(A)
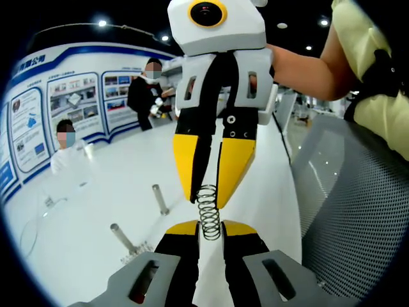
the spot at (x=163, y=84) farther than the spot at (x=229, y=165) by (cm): 267.3
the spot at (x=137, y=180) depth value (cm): 33.5
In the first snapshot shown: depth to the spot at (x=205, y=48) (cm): 9.0
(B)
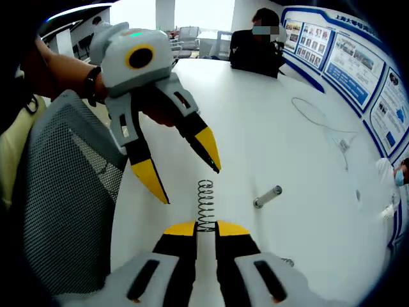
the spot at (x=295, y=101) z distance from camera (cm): 38.5
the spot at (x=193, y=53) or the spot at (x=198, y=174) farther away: spot at (x=193, y=53)
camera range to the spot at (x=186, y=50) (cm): 181.6
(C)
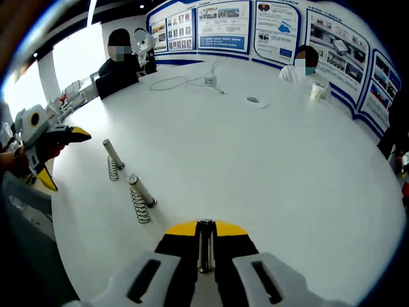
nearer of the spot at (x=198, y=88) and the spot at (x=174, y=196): spot at (x=174, y=196)
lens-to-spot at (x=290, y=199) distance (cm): 16.0
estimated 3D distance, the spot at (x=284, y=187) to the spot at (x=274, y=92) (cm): 44.2
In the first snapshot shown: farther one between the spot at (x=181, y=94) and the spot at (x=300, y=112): spot at (x=300, y=112)
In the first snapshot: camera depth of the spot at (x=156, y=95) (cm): 138.8
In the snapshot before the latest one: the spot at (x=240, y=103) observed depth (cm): 32.2
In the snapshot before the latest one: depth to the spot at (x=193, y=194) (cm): 18.4
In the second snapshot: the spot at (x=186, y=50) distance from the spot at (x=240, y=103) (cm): 234.8
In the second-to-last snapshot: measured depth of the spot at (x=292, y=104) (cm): 36.8
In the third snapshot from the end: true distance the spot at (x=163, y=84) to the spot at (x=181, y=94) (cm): 328.1
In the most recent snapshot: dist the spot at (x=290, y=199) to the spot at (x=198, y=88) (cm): 43.0
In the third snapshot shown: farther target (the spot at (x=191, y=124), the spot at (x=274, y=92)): spot at (x=274, y=92)
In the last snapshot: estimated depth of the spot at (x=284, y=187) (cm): 17.3
